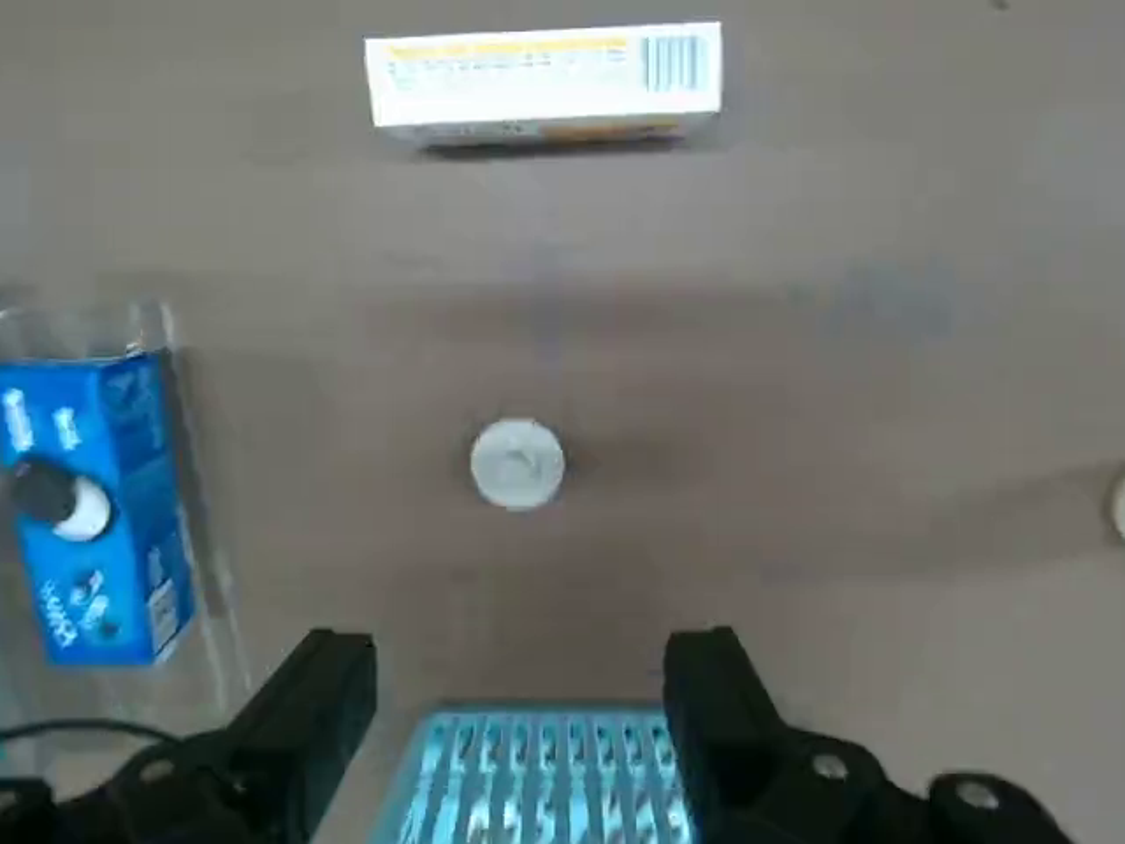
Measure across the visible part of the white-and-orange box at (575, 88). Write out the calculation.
Actual span ≈ 15.7 cm
Opposite edges: (369, 99), (722, 81)
Apparent span = √((722 - 369)² + (99 - 81)²) = 353 px
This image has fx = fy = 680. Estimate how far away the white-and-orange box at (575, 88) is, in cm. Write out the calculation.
Depth = focal length × actual span / apparent span = 680 × 15.7 / 353 = 30.2 cm
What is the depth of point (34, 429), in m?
0.353
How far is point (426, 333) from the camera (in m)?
0.425
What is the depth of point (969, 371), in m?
0.432
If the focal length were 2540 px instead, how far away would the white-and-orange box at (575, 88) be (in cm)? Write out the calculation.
Depth = focal length × actual span / apparent span = 2540 × 15.7 / 353 = 113.0 cm
